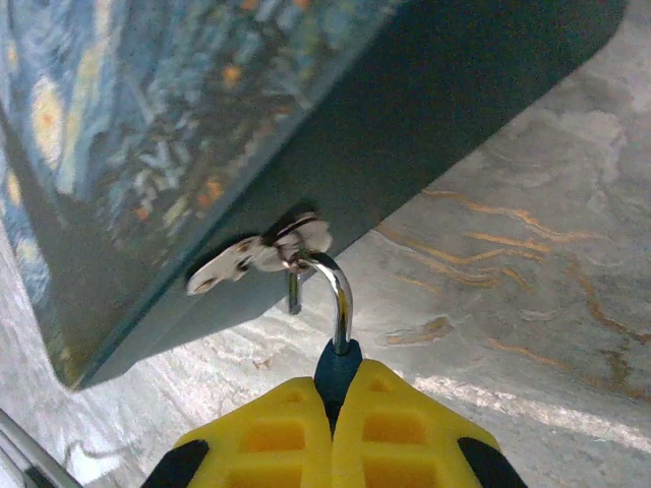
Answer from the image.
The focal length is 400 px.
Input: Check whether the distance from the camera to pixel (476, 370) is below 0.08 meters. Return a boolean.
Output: False
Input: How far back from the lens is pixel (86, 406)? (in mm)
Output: 322
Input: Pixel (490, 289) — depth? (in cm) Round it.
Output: 11
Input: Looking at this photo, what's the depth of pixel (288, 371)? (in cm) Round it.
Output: 17
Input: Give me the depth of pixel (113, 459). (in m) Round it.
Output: 0.30
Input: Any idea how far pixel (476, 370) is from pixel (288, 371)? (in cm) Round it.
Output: 8
